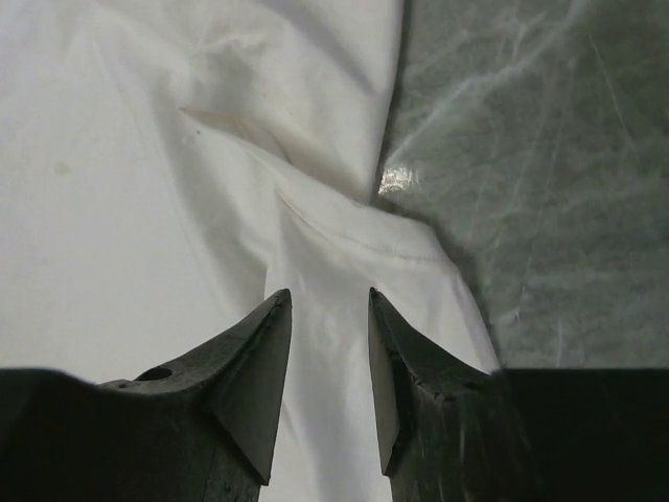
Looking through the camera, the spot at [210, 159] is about 28.1 centimeters away.
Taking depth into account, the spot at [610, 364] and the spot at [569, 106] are 13.2 centimeters apart.
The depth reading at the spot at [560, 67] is 19.5 centimeters.
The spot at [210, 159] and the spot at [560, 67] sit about 21.5 centimeters from each other.
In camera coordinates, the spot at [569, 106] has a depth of 19.7 centimeters.
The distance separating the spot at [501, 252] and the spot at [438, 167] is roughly 5.7 centimeters.
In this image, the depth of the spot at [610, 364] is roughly 20.8 centimeters.
